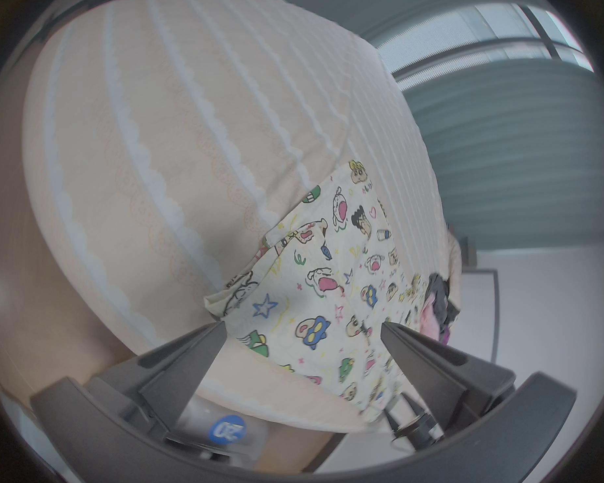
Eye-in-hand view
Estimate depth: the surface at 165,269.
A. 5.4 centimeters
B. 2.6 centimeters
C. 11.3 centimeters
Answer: C
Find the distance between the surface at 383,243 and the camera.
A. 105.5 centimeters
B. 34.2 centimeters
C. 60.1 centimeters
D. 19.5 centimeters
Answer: B
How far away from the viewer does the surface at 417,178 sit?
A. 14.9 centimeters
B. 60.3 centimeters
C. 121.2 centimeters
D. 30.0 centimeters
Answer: B
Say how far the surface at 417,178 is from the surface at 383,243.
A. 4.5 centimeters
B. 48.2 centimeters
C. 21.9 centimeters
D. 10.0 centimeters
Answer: B
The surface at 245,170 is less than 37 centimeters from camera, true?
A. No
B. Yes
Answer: B
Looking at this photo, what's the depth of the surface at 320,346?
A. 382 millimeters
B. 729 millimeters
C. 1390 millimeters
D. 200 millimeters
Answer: D
